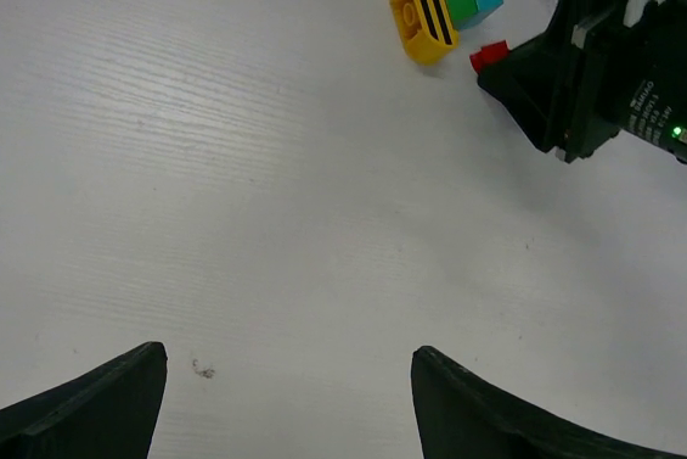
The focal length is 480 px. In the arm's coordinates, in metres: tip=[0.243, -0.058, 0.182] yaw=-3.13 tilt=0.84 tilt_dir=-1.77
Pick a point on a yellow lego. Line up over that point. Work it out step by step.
Yellow lego: pixel (422, 23)
Spot straight below the gripper: (238, 307)
Error right in the picture ≈ 0.110 m
Error up in the picture ≈ 0.176 m
Picture right, in the arm's axes = (cos(yaw), sin(yaw)) = (cos(-3.13), sin(-3.13)) = (-1.000, -0.012)
Picture up, in the arm's axes = (-sin(yaw), cos(yaw)) = (0.012, -1.000)
Move = error right * picture right + error up * picture up = 0.110 * (-1.000, -0.012) + 0.176 * (0.012, -1.000) = (-0.108, -0.177) m
Goal = tip + move = (0.243, -0.058) + (-0.108, -0.177) = (0.135, -0.235) m
Distance to move = sqrt((-0.108)^2 + (-0.177)^2) = 0.207 m
Lined up to begin with (within 0.02 m)? 0.207 >= 0.02, so no
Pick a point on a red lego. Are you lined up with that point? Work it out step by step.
Red lego: pixel (488, 56)
Spot straight below the gripper: (238, 307)
Error right in the picture ≈ 0.163 m
Error up in the picture ≈ 0.166 m
Picture right, in the arm's axes = (cos(yaw), sin(yaw)) = (cos(-3.13), sin(-3.13)) = (-1.000, -0.012)
Picture up, in the arm's axes = (-sin(yaw), cos(yaw)) = (0.012, -1.000)
Move = error right * picture right + error up * picture up = 0.163 * (-1.000, -0.012) + 0.166 * (0.012, -1.000) = (-0.161, -0.168) m
Goal = tip + move = (0.243, -0.058) + (-0.161, -0.168) = (0.082, -0.226) m
Distance to move = sqrt((-0.161)^2 + (-0.168)^2) = 0.233 m
Lined up (within 0.02 m)? 0.233 >= 0.02, so no
